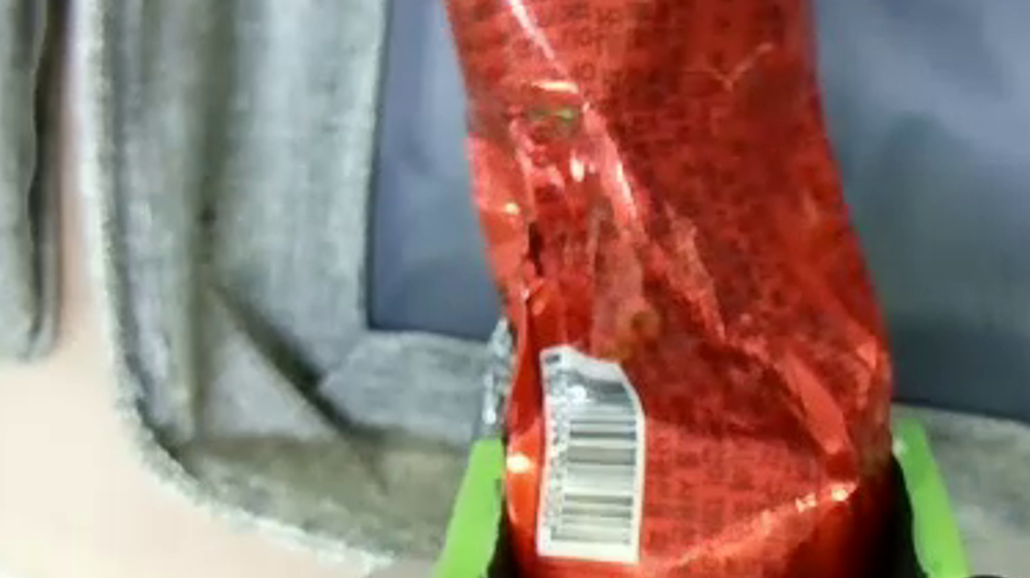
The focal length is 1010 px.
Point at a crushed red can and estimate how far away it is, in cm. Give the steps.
Position in the image: (698, 436)
Edges: (485, 231), (839, 180)
Size in the image = √((839 − 485)² + (231 − 180)²) = 358 px
Real size ≈ 4.5 cm
Depth = focal length × real size ÷ size in the image = 1010 × 4.5 ÷ 358 = 12.7 cm
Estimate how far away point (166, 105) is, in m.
0.23
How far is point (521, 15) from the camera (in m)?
0.11
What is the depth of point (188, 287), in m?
0.25
